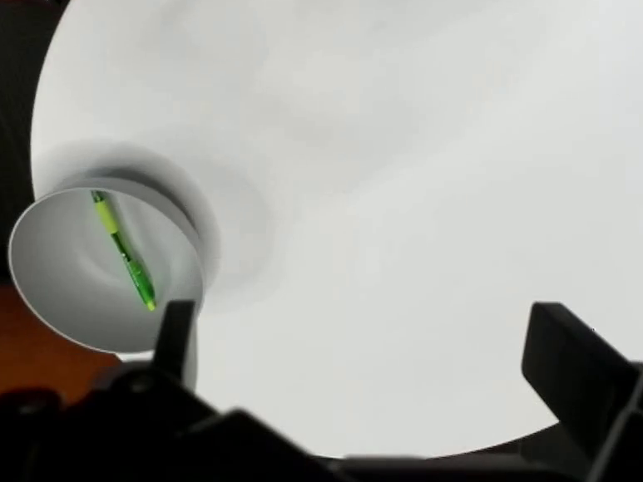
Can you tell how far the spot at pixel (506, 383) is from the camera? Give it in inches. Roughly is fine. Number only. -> 25
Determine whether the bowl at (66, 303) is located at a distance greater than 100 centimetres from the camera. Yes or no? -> No.
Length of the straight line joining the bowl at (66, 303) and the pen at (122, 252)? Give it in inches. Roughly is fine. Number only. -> 3
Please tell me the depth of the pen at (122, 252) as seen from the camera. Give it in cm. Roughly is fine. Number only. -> 54
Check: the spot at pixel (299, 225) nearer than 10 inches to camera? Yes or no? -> No.
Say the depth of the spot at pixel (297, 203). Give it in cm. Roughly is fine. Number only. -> 53
